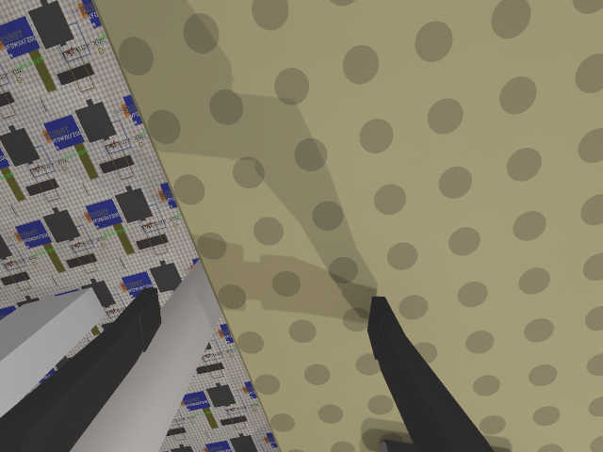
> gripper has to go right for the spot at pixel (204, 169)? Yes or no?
no
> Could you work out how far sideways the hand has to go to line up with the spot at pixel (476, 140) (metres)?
right: 0.076 m
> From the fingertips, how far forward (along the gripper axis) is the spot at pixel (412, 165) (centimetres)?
roughly 0.8 cm
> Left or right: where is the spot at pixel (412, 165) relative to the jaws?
right
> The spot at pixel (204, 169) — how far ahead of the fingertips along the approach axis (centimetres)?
roughly 1.1 cm
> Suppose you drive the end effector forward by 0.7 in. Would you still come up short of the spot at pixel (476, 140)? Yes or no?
no
